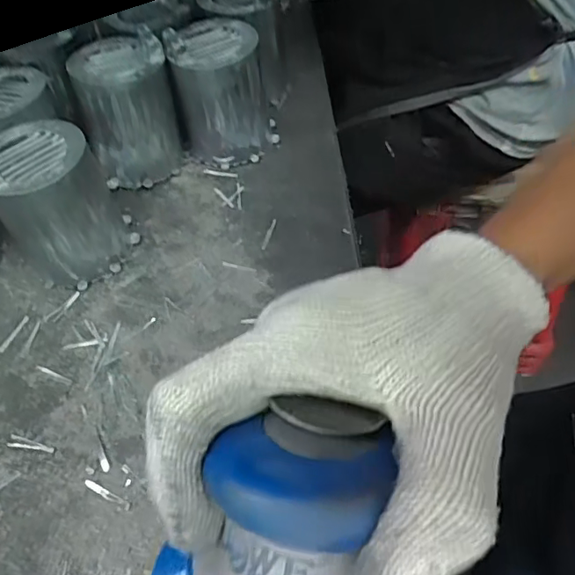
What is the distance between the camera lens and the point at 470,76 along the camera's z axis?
2.385ft

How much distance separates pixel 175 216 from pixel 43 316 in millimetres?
151

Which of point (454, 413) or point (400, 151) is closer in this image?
point (454, 413)

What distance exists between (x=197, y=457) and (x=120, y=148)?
0.420 metres

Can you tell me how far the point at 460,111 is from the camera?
2.515 ft

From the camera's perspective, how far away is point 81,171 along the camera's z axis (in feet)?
1.376

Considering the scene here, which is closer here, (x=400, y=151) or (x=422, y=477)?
(x=422, y=477)

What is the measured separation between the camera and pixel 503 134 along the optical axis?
78.5 centimetres

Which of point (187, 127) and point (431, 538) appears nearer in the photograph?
point (431, 538)

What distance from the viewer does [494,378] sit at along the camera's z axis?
0.179 metres

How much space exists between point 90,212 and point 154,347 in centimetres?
12.1

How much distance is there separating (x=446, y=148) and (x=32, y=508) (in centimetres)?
66.6

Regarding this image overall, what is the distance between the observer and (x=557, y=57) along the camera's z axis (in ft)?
2.248

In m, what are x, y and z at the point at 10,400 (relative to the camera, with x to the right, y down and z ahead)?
(-0.212, 0.086, 0.416)

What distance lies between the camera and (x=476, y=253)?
0.216 metres

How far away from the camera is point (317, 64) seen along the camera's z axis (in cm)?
66.6

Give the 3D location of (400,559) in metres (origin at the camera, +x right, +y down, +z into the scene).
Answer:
(0.029, 0.071, 0.142)

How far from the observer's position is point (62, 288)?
478mm

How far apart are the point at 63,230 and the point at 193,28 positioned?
24.5cm

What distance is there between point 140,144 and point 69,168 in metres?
0.134

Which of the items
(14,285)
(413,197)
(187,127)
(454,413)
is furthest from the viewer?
(413,197)

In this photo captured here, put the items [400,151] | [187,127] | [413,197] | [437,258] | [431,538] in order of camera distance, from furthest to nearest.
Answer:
[413,197] → [400,151] → [187,127] → [437,258] → [431,538]

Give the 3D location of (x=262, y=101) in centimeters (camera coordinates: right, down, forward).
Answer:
(-2.5, -18.8, 55.3)
